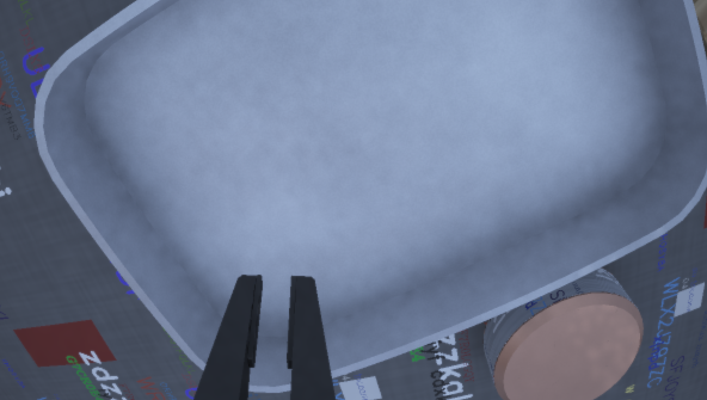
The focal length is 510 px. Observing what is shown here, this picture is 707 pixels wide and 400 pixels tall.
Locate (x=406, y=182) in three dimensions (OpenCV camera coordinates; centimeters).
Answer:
(2.4, -0.8, 22.4)

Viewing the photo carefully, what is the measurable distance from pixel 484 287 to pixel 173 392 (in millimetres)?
199

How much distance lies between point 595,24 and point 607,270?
13.3 cm

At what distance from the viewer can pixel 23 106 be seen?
0.206 metres

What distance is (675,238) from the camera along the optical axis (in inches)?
9.69

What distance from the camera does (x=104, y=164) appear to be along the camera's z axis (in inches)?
8.39

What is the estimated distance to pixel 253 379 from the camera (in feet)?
0.767

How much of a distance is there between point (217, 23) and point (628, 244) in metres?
0.197

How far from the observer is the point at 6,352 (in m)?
0.279

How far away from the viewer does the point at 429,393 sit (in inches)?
11.39

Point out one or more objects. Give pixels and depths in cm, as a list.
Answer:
- tray (389, 115): 21.0 cm
- can (564, 345): 23.0 cm

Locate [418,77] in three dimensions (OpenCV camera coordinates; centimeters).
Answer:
(2.7, -5.0, 20.3)

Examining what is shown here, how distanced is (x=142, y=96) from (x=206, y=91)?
0.096 feet

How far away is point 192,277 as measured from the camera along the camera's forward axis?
24.5 centimetres

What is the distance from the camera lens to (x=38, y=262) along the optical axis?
24.5 cm
